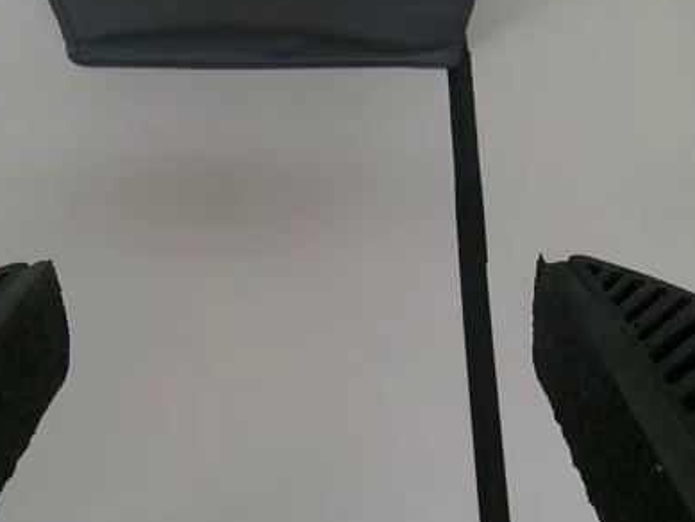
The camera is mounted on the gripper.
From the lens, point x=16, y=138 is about 0.493 m away.
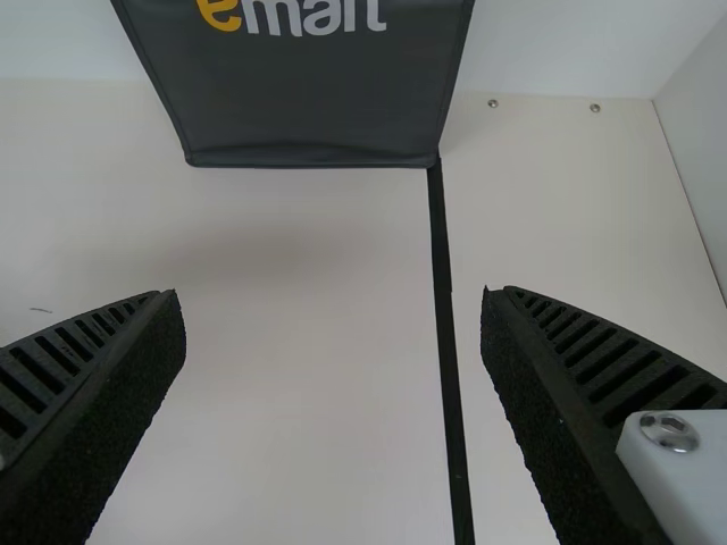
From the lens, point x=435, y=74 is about 0.415 m away.
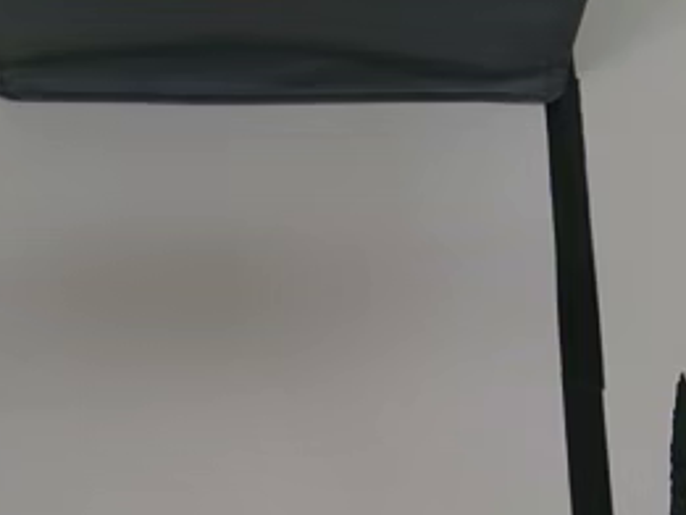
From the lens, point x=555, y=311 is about 0.481 m away.
